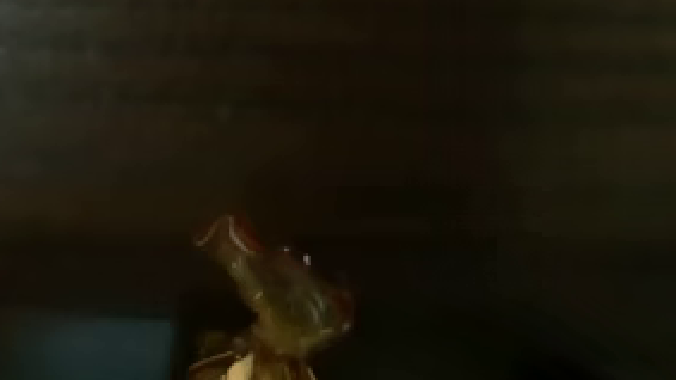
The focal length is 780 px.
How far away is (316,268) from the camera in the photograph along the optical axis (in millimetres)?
89

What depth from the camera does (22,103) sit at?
78 millimetres

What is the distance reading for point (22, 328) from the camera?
8.8cm

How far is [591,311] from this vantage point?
0.095 meters

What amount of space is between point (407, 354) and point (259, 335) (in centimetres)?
1.9

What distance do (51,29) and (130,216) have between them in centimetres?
2.2

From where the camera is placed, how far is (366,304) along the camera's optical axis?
0.301 ft

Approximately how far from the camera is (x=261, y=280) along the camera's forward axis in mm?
83

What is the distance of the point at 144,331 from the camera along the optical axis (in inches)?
3.55

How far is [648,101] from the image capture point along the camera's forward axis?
0.285ft

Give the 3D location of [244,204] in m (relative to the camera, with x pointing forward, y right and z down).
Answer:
(0.085, -0.010, 0.002)

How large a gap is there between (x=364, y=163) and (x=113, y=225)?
28 mm

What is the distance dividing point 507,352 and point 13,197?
0.059 metres

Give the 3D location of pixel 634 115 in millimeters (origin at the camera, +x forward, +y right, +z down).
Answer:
(87, 31, -8)

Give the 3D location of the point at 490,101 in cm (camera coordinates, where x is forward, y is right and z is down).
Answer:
(8.4, 1.6, -0.9)

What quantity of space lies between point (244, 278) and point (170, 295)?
0.038 feet

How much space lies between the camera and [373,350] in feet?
0.309
